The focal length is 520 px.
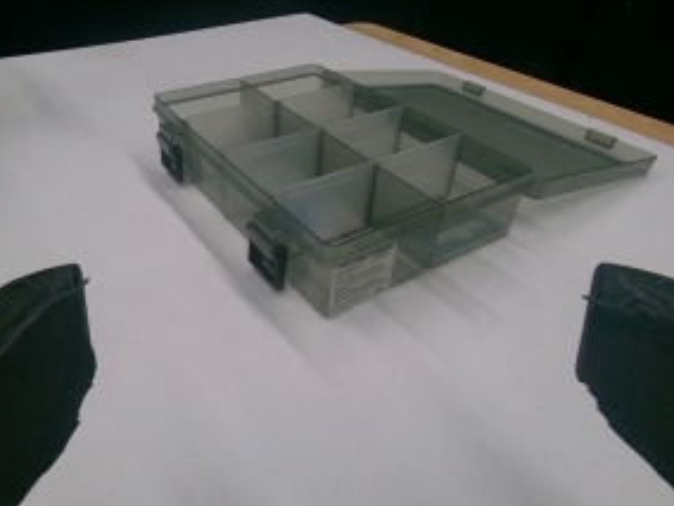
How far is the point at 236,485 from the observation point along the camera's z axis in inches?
6.66

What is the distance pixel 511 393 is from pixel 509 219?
0.343 feet

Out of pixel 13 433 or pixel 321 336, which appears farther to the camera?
pixel 321 336

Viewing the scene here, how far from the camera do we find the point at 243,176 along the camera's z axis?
24.5cm

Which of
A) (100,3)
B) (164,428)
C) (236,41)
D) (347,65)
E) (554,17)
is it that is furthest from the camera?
(554,17)

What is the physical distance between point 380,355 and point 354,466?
52 millimetres

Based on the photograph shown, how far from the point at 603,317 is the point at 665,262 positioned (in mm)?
243

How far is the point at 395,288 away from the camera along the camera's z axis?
0.833 feet

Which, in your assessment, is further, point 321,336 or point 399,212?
point 399,212

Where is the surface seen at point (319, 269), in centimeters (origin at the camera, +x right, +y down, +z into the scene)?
(-0.8, 0.7, 21.8)

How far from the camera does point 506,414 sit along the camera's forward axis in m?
0.202

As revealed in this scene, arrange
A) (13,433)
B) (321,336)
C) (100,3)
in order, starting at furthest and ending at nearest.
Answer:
(100,3)
(321,336)
(13,433)

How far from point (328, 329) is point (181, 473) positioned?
8.6 centimetres

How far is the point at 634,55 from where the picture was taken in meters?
1.472

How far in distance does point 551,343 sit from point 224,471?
0.148 meters

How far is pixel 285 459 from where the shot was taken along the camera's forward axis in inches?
7.03

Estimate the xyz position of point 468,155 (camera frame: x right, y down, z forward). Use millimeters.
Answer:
(73, -55, 299)

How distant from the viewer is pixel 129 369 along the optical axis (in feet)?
0.661

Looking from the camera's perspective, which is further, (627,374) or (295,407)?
(295,407)

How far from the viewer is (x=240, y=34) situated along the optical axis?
1.949 feet

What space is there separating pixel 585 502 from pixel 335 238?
0.158 m

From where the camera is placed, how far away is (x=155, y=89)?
0.443m

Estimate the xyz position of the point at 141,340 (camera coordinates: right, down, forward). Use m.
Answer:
(-0.084, 0.038, 0.214)
